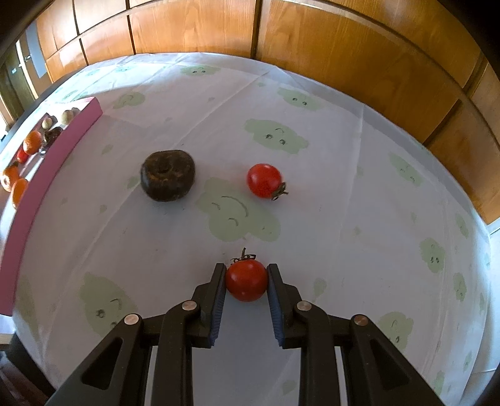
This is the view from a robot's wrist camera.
Suppose someone pokes the dark round fruit at (x=167, y=172) so it slides left in the picture; does it go away from the centre or toward the centre of the frame?
Options: away from the centre | toward the centre
-> away from the centre
A person stands opposite the camera, facing it. Is 'reach left from the small red tomato at (x=247, y=275)' the right advice for getting the dark round fruit at (x=167, y=172)?
Options: yes | no
-> no
